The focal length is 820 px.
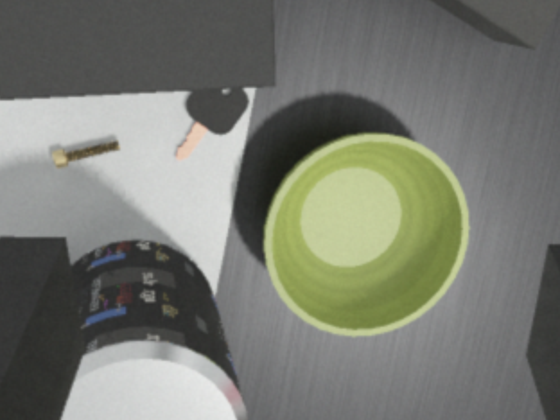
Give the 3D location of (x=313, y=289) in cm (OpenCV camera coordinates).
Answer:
(1.5, 3.6, 37.6)

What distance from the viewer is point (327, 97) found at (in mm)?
366

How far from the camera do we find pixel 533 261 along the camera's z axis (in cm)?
41.0

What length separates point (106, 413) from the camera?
0.883ft

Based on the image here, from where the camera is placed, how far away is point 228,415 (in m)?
0.28

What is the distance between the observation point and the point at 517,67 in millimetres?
378

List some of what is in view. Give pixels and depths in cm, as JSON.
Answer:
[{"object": "can", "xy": [146, 399], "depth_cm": 27.0}, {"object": "box", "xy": [130, 18], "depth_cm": 24.9}, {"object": "key", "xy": [212, 115], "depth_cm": 35.6}, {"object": "bowl", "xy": [365, 234], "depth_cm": 38.4}, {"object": "bolt", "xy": [83, 153], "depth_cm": 34.7}]

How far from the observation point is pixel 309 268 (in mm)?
380

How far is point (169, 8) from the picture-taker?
0.25 m

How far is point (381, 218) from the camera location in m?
0.38
